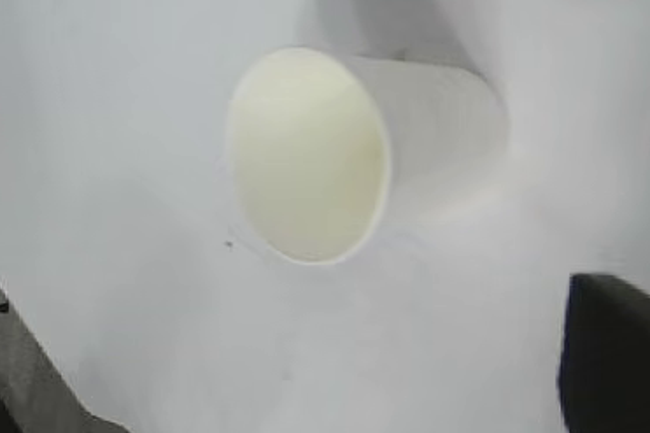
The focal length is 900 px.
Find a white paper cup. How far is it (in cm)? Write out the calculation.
Location: (344, 144)
Edge pixels: (227, 145), (493, 179)
Span in the image = √((493 − 227)² + (179 − 145)²) = 268 px
True span ≈ 9.4 cm
Distance from the camera = focal length × true span ÷ span in the image = 900 × 9.4 ÷ 268 = 31.6 cm
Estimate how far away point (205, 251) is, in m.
0.454
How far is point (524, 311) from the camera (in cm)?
31.4
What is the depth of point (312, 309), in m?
0.394
